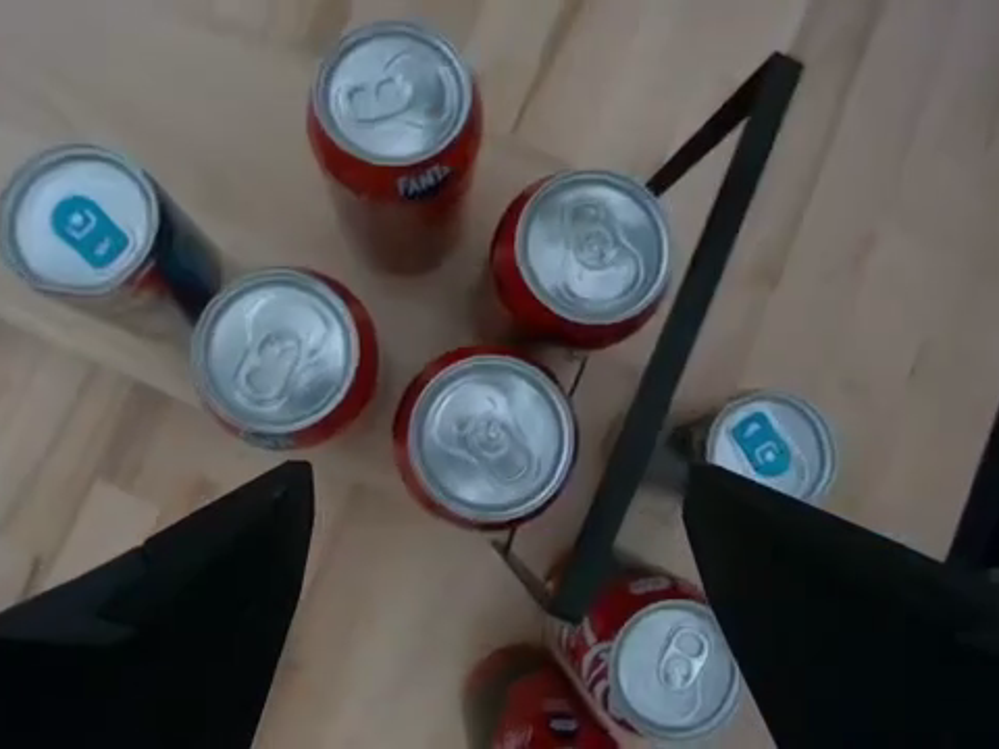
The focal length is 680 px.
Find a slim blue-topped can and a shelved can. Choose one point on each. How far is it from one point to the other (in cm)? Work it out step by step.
Slim blue-topped can: at (98, 240), depth ~ 21.3 cm
Shelved can: at (394, 96), depth ~ 23.2 cm
Difference in the image plane ~ 10.7 cm
Depth difference = 23.2 - 21.3 = 1.9 cm
Distance = sqrt(difference in the image plane**2 + depth difference**2) = sqrt(10.7**2 + 1.9**2) = 10.9 cm
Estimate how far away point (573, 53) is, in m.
0.411
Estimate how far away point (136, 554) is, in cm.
7.2
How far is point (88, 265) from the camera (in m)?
0.212
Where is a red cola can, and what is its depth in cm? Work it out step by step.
Location: (483, 419)
Edge pixels: (485, 348), (485, 527)
Size in pixels = 527 - 348 = 179 px
Physical size ~ 5.9 cm
Distance from the camera = focal length * physical size / size in pixels = 680 * 5.9 / 179 = 22.4 cm
